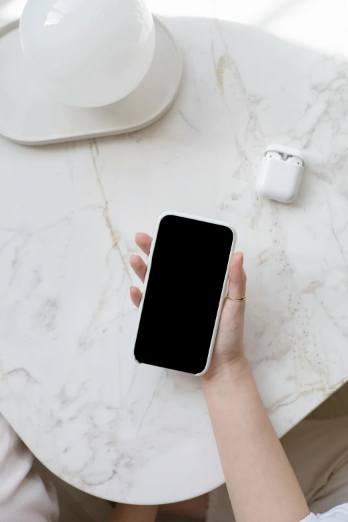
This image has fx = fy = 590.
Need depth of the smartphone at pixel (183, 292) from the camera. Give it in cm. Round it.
55 cm

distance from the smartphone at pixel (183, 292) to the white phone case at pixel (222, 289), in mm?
36 mm

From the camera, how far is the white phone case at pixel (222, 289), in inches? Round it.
22 in

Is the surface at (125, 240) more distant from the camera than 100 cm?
no

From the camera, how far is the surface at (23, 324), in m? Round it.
0.58 m

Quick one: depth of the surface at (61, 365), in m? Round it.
0.58 m

